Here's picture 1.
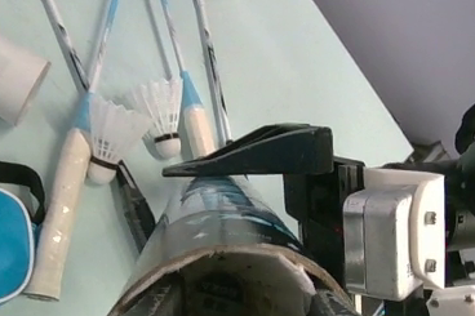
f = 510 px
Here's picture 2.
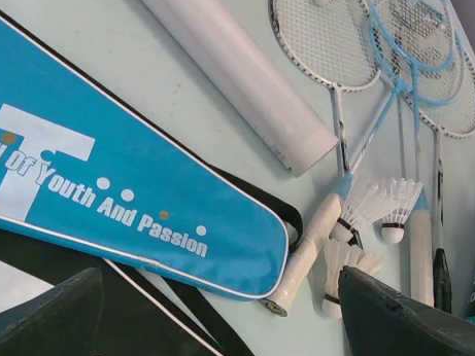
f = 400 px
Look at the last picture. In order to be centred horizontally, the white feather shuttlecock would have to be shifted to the left.
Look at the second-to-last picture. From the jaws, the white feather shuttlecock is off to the left as seen in the photo.
